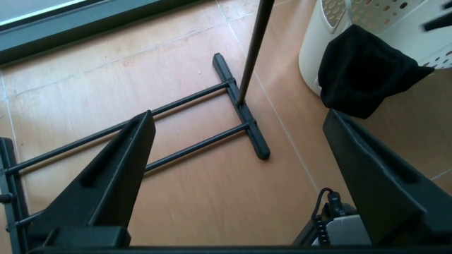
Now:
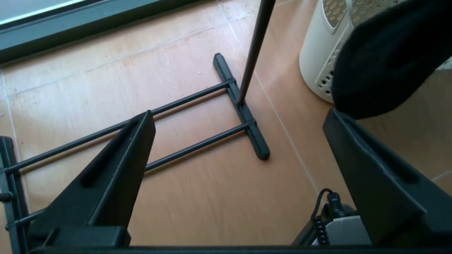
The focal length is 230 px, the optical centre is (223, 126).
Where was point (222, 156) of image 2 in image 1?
[222, 156]
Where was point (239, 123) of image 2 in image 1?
[239, 123]
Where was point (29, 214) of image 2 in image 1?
[29, 215]
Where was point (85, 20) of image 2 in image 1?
[84, 20]
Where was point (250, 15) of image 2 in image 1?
[249, 14]
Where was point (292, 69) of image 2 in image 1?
[292, 68]
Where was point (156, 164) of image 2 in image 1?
[156, 164]
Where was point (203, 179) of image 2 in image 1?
[203, 179]
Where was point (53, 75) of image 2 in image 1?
[52, 76]
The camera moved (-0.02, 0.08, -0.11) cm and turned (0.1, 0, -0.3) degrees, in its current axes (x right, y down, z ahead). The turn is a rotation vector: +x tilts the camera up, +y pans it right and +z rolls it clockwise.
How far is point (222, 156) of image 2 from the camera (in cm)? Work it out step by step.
Match in image 1: (222, 156)
Lens distortion: small
With the camera's turn undone = (222, 156) rotated by (-0.1, 0, 0.3) degrees = (222, 156)
Shift in x = 222 − 222 = 0 px, too small to triangulate
Depth ≈ 62.1 cm
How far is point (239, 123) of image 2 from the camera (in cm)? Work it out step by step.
Match in image 1: (239, 123)
Lens distortion: small
With the camera's turn undone = (239, 123) rotated by (-0.1, 0, 0.3) degrees = (239, 123)
Shift in x = 239 − 239 = 0 px, too small to triangulate
Depth ≈ 65.1 cm
